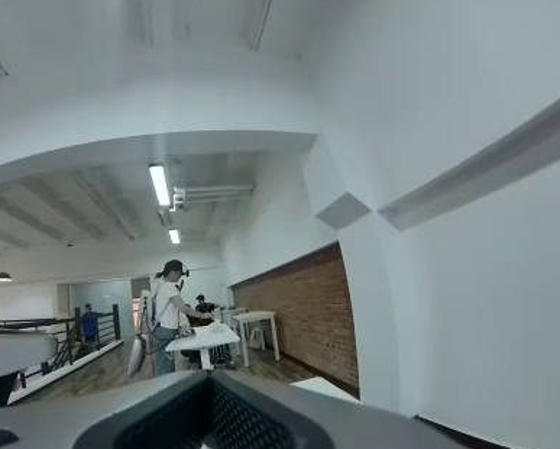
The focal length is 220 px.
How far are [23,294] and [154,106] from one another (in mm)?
5369

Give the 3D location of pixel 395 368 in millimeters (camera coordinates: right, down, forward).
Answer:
(720, 784, 1094)

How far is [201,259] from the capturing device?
4.764 meters

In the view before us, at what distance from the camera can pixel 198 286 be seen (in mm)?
4544

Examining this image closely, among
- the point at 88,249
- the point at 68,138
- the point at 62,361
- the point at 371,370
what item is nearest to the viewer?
the point at 68,138

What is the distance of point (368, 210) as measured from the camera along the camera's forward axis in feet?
4.476

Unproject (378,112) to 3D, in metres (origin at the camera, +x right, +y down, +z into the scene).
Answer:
(0.571, -0.627, 1.203)

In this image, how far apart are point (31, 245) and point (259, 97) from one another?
5712mm

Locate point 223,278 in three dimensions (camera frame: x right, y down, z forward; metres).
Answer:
(-1.279, 1.257, 4.820)

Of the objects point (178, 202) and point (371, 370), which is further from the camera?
point (178, 202)

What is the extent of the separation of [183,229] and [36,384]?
3.867 m

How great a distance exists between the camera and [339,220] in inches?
61.01

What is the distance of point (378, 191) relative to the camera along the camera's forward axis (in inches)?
50.72

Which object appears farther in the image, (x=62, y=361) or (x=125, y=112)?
(x=62, y=361)

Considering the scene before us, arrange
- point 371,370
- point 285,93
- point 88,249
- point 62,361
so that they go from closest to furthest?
1. point 371,370
2. point 285,93
3. point 62,361
4. point 88,249

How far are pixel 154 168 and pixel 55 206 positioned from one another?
195.5 centimetres

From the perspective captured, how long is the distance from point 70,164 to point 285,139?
141.9 centimetres

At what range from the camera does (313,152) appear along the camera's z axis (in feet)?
5.210

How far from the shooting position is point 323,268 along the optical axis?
205.0 centimetres

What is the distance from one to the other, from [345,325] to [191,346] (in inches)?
49.83

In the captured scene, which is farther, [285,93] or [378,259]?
[285,93]

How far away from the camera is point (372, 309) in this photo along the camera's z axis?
4.320 ft

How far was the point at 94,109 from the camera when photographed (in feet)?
3.136
